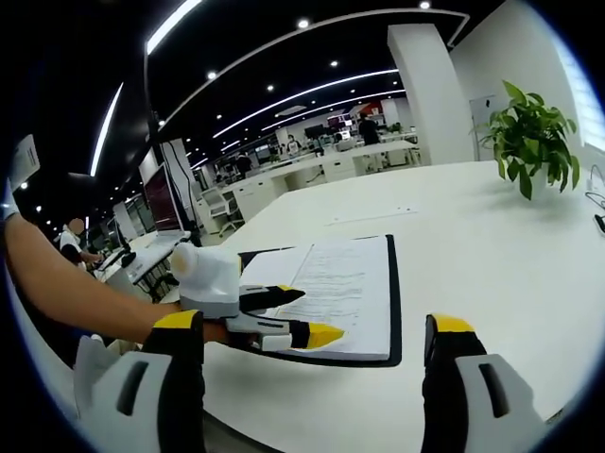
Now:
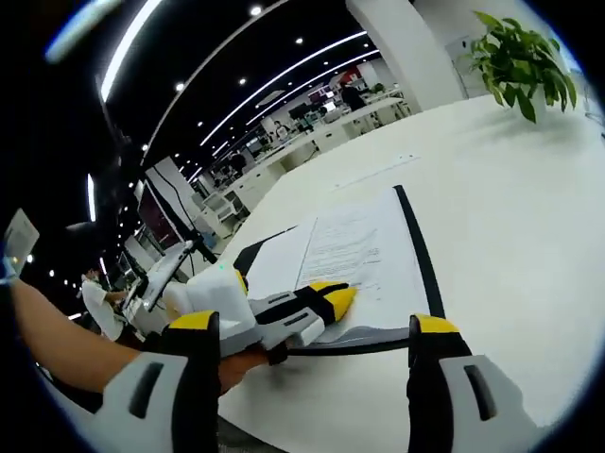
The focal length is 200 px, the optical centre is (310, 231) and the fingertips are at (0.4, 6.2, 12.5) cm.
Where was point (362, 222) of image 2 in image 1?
[351, 260]
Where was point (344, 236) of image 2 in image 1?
[333, 268]
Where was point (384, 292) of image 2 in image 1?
[359, 320]
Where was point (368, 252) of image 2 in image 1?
[352, 289]
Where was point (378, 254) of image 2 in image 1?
[361, 292]
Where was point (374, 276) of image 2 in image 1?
[354, 308]
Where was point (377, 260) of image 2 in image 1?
[359, 297]
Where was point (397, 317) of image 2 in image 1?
[367, 345]
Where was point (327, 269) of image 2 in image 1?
[313, 292]
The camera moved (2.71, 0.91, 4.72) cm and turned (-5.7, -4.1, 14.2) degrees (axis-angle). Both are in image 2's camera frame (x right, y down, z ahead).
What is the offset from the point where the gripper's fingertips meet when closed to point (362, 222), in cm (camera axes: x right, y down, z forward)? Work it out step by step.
Match in image 1: (351, 260)
Lens distortion: small
With the camera's turn undone = (351, 260) rotated by (5.7, 4.1, -14.2) degrees = (369, 228)
Disparity in x = 369 − 362 = 7 px, too small to triangulate
Depth ≈ 34.0 cm
Right of the camera ≈ 9.1 cm
Down from the camera ≈ -1.6 cm
Offset = (right, down, depth) − fingertips = (9.1, -1.6, 34.0) − (0.4, 6.2, 12.5) = (8.7, -7.8, 21.5) cm
Would closing now pinch that exact spot? no
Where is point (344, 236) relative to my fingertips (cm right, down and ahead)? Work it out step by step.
Match in image 1: (333, 268)
Lens distortion: small
With the camera's turn undone = (333, 268) rotated by (5.7, 4.1, -14.2) degrees = (353, 240)
Disparity in x = 353 − 344 = 9 px, too small to triangulate
Depth ≈ 33.7 cm
Right of the camera = (x − centre x) × depth ÷ focal length = (344 − 310) × 33.7 ÷ 200 = 5.7 cm
Down from the camera = (y − centre y) × depth ÷ focal length = (236 − 231) × 33.7 ÷ 200 = 0.8 cm
Offset = (right, down, depth) − fingertips = (5.7, 0.8, 33.7) − (0.4, 6.2, 12.5) = (5.3, -5.4, 21.2) cm
Would closing now pinch that exact spot? no
